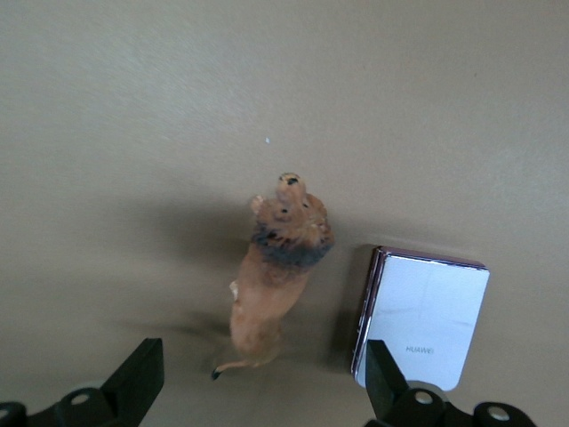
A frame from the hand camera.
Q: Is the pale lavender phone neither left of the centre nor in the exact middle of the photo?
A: Yes
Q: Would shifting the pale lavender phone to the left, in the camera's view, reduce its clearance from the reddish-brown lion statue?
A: Yes
